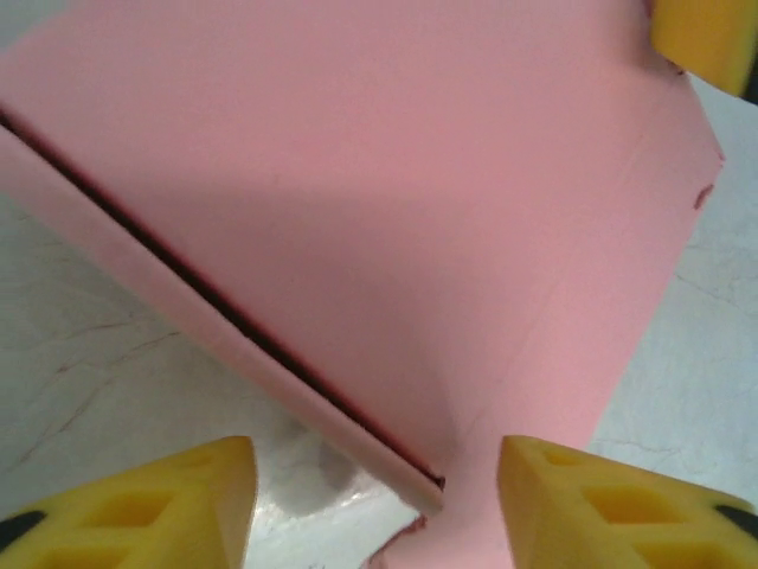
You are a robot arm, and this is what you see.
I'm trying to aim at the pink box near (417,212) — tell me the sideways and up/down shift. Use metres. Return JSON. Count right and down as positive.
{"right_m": 0.009, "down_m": -0.043}
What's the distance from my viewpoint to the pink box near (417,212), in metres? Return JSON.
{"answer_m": 0.100}
